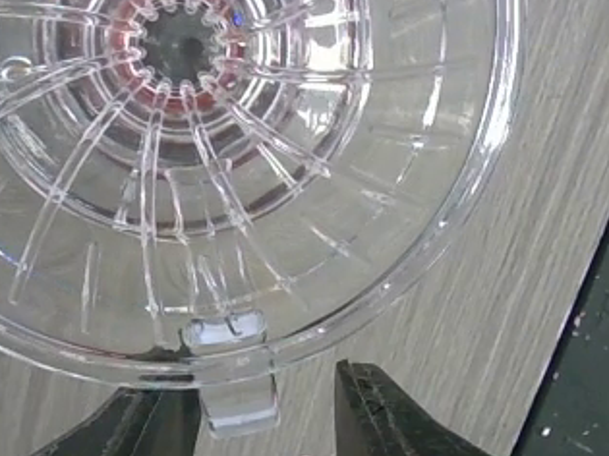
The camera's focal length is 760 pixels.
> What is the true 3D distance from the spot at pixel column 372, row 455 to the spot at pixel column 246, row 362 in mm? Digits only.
19
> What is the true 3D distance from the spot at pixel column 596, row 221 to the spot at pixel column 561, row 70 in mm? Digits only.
70
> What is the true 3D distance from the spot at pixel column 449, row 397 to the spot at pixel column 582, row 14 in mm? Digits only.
179
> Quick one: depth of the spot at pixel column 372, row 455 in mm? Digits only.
93
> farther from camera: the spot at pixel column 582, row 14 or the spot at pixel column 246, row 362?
spot at pixel column 582, row 14
